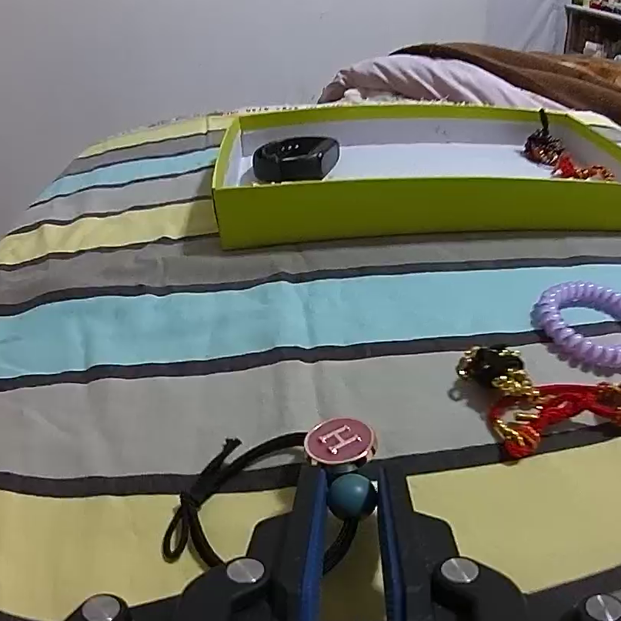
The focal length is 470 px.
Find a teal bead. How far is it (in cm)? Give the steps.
Location: (349, 495)
Endpoints: (350, 472), (350, 519)
Span in the image = 519 − 472 = 47 px
Physical span ≈ 1.2 cm
Distance = focal length × physical span / span in the image = 470 × 1.2 / 47 = 12.0 cm
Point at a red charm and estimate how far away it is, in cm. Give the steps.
Location: (341, 439)
Endpoints: (304, 447), (375, 435)
Span in the image = √((375 − 304)² + (447 − 435)²) = 72 px
Physical span ≈ 2.0 cm
Distance = focal length × physical span / span in the image = 470 × 2.0 / 72 = 13.1 cm
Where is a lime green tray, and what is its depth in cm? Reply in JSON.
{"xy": [409, 158], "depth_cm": 31.8}
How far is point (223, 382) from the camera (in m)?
0.167
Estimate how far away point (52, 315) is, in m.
0.196
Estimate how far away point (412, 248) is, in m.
0.229
